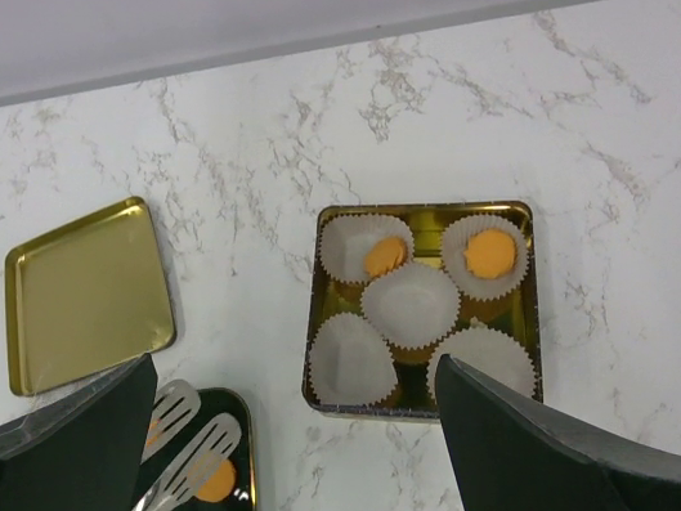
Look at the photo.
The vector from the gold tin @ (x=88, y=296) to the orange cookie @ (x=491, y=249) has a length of 15.4 in.
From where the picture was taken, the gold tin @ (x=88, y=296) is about 20.4 in away.
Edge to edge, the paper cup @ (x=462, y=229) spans 2.6 in.
